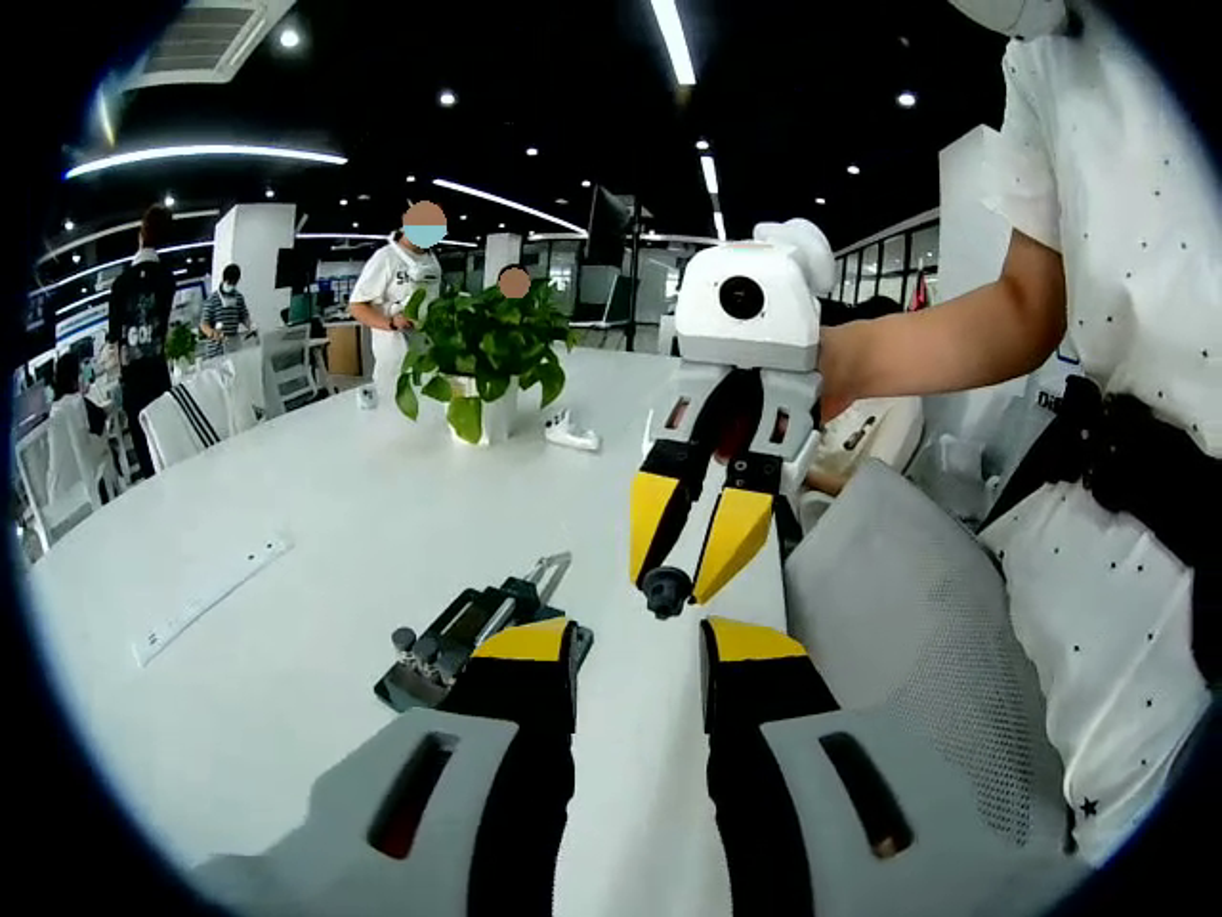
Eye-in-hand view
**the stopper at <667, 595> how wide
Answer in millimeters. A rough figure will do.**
18

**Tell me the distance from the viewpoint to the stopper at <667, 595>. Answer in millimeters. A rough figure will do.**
139

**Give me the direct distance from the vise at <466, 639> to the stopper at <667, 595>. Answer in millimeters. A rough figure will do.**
190

